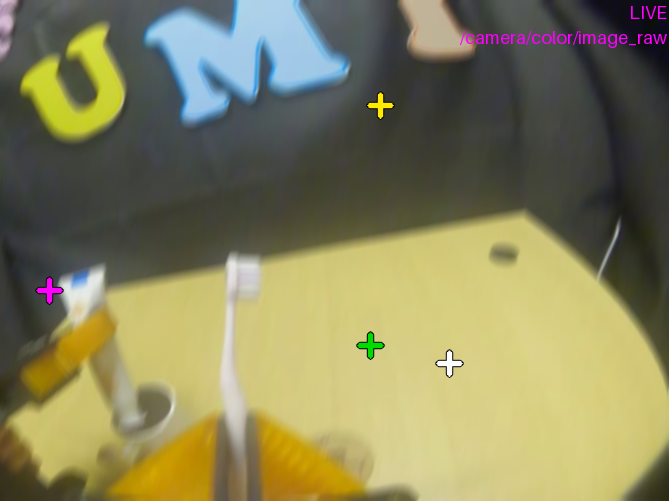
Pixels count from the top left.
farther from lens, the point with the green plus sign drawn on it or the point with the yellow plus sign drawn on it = the point with the yellow plus sign drawn on it
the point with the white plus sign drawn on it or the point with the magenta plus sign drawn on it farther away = the point with the magenta plus sign drawn on it
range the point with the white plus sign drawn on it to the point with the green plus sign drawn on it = 12 cm
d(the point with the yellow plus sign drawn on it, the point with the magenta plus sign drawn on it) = 117 cm
